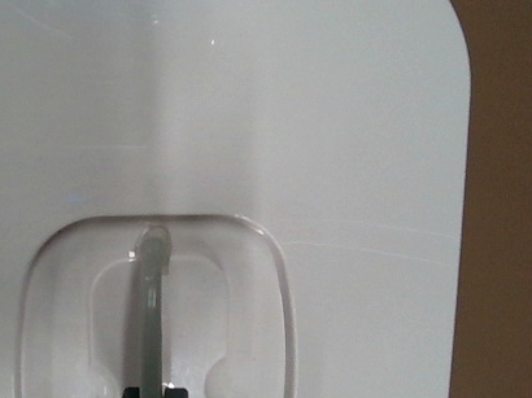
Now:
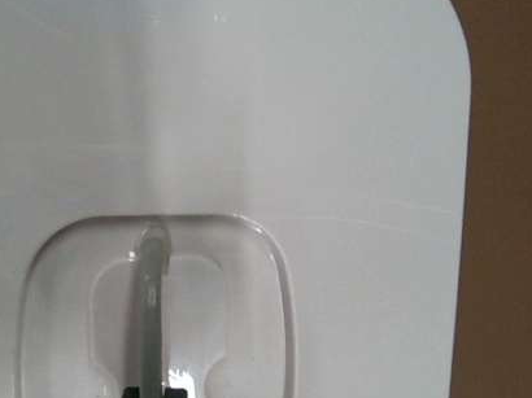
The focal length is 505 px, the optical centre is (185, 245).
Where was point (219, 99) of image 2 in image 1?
[209, 101]
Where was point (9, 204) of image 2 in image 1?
[11, 192]
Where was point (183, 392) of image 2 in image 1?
moved
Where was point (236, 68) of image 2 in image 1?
[225, 72]
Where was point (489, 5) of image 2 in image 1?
[483, 8]
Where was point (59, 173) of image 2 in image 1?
[57, 165]
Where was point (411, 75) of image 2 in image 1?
[390, 84]
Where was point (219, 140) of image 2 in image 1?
[207, 139]
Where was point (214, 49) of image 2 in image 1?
[205, 55]
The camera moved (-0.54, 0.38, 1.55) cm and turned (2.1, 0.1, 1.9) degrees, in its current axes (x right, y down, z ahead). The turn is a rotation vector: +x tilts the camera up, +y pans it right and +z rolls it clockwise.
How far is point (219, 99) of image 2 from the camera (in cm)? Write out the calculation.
Same point in image 1: (209, 101)
Lens distortion: small
With the camera's turn undone = (209, 101) rotated by (-2.1, -0.1, -1.9) degrees = (203, 120)
Shift in y = 120 − 99 = 21 px
Pixels from centre = 120 − 245 = -125 px
Depth = (focal length × move down − pixels from centre × move ahead) ÷ shift = (505 × 0.38 − (-125) × 1.55) ÷ 21 = (191.9 − (-193.75)) ÷ 21 = 385.65 ÷ 21 = 18.4 cm
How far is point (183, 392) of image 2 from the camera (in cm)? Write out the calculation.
Same point in image 1: it moved, so can't triangulate
Depth ≈ 15.9 cm
